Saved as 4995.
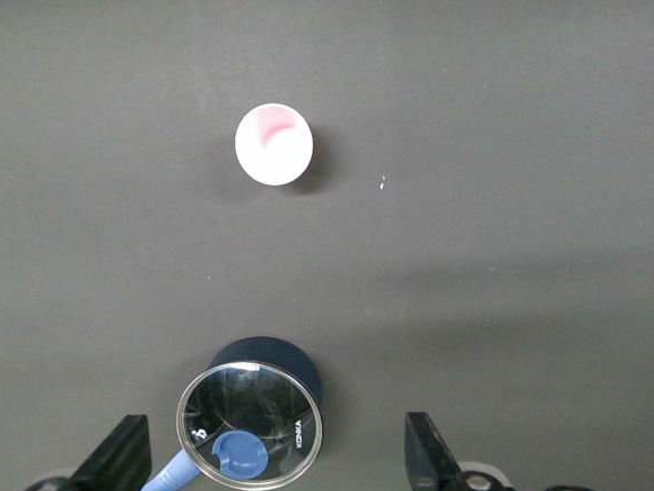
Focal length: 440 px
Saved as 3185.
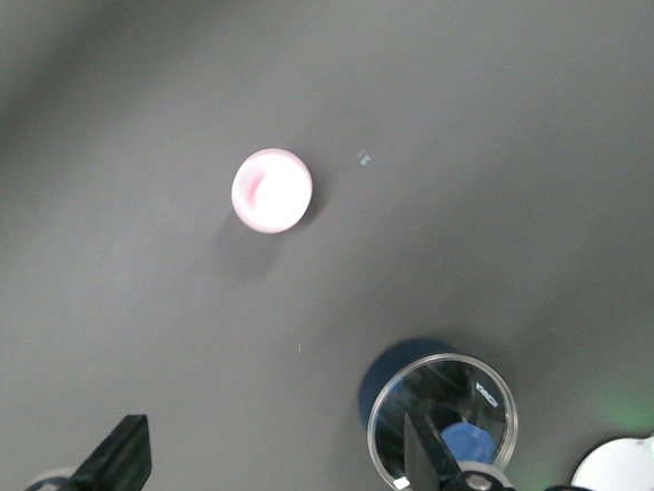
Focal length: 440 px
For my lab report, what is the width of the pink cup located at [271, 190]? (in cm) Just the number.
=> 7.8
